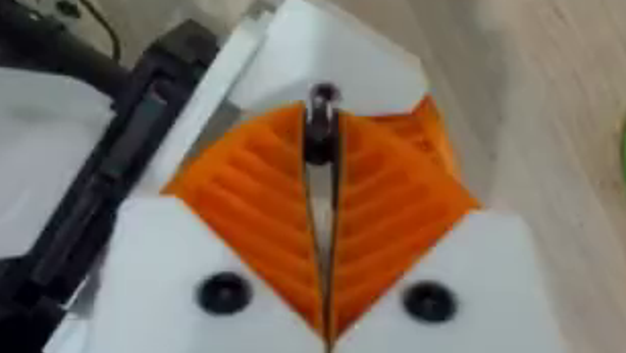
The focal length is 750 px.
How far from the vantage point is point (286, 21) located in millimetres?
220

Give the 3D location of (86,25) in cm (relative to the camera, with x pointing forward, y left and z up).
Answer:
(41.2, 12.7, 8.5)

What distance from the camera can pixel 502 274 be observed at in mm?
141

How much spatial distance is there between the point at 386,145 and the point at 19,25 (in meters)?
0.129

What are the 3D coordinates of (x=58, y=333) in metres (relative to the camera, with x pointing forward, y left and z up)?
(0.264, 0.088, -0.054)

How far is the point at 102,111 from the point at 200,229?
82 millimetres

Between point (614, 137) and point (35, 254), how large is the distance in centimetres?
30.7

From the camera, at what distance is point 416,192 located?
0.166 m

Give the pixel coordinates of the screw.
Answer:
(321, 125)

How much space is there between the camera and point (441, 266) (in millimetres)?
146

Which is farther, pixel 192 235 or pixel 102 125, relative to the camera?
pixel 102 125

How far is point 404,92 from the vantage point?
0.755 feet

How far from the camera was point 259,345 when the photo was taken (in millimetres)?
128

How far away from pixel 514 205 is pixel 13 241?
0.285 metres

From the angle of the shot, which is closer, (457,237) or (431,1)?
(457,237)

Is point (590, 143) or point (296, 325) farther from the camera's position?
point (590, 143)

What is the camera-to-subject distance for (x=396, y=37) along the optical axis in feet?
1.310

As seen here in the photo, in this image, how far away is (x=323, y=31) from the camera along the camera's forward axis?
0.726ft
